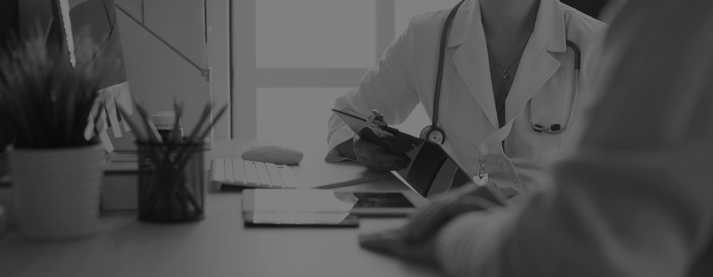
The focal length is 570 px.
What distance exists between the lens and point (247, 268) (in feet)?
1.81

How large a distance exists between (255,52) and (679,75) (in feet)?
10.2

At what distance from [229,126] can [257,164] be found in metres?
2.26

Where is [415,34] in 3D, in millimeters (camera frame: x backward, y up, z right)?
(-1541, 283, 159)

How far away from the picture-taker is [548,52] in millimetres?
1386

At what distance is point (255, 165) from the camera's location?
3.75 ft

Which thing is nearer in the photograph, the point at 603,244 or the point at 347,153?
the point at 603,244

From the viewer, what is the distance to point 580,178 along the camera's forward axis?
410 mm

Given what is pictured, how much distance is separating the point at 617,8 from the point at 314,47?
308cm

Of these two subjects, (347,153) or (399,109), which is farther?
(399,109)

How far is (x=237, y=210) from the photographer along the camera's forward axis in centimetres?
80

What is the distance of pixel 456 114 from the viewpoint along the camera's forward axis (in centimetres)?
144

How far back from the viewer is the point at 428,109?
5.01ft

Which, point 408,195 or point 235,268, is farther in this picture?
point 408,195

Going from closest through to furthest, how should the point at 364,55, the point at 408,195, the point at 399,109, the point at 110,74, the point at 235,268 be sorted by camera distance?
the point at 235,268
the point at 110,74
the point at 408,195
the point at 399,109
the point at 364,55

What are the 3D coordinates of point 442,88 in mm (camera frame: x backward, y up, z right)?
(-1449, 128, 218)

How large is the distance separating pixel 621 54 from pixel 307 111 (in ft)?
10.3

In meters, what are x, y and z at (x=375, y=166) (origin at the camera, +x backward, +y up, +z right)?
(-1.15, -0.06, 0.04)

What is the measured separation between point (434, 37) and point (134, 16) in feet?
2.95

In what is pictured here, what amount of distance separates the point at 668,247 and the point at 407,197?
1.64ft

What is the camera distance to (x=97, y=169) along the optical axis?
0.64m

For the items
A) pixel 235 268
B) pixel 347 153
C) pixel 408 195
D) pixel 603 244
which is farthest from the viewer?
pixel 347 153

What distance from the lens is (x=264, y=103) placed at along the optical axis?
136 inches
